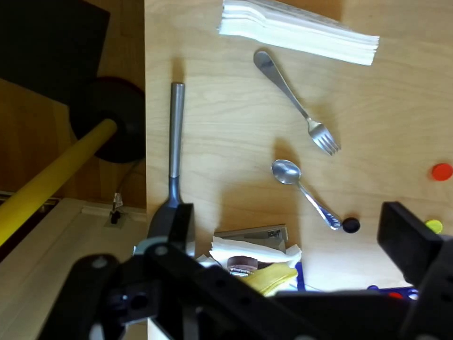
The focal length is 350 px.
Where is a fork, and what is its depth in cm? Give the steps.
Position in the image: (319, 132)
Edge pixels: (255, 52), (334, 153)
Size in the image = √((334 − 255)² + (153 − 52)²) = 128 px
Physical size ≈ 21.1 cm
Distance from the camera = focal length × physical size / size in the image = 350 × 21.1 / 128 = 57.7 cm
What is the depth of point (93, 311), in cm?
8.6
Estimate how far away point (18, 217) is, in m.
0.801
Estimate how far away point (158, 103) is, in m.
0.569
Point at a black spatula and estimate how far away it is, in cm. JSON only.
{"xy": [162, 221], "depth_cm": 65.5}
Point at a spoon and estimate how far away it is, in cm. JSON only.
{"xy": [285, 170], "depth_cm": 58.5}
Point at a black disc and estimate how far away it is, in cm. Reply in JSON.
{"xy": [109, 98], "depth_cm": 132.0}
